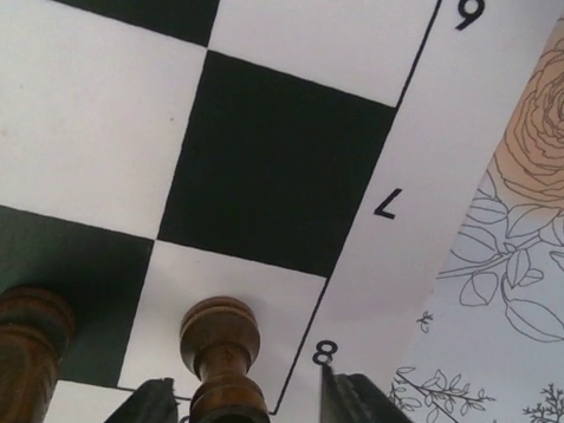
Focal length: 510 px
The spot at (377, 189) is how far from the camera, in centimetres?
10.3 centimeters
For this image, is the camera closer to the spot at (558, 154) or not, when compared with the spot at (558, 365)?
yes
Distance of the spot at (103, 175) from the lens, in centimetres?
9.2 centimeters
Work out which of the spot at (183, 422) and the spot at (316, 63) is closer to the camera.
the spot at (316, 63)
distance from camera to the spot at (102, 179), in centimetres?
9.2 centimeters
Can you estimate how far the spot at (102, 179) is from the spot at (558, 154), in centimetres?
9.2 centimeters
